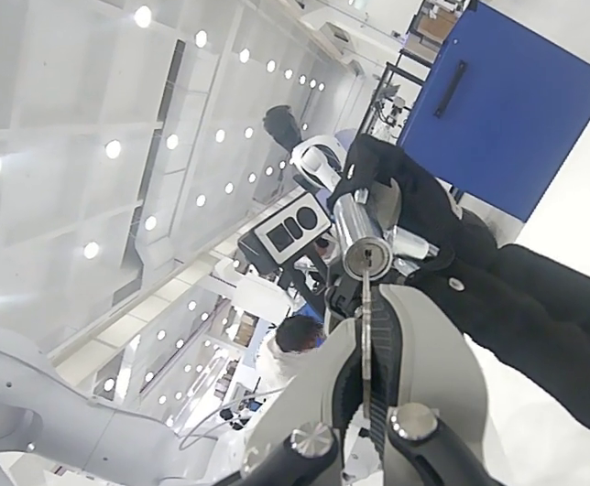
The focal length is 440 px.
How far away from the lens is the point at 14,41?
11.738ft

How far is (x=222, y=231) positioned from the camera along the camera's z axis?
6330 mm

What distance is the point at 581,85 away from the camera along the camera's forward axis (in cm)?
105.2

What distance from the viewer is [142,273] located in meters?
5.804

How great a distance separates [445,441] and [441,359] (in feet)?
0.072

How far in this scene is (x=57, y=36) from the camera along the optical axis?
386.1 centimetres

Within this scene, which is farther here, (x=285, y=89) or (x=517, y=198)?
(x=285, y=89)

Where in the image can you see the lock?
(351,219)

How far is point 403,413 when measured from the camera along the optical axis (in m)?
0.081

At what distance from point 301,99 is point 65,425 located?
20.720 ft

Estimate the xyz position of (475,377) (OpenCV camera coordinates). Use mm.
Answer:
(40, 29, 89)

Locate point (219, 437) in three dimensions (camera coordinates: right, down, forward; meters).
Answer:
(-0.091, 0.232, 0.509)

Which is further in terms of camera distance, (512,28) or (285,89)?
(285,89)

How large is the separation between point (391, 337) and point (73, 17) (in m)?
4.605

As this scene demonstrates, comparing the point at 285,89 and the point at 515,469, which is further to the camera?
the point at 285,89

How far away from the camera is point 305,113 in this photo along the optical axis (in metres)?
6.385

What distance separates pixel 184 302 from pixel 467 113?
4.966 meters

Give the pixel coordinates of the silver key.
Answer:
(366, 325)

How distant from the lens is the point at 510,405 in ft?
1.401
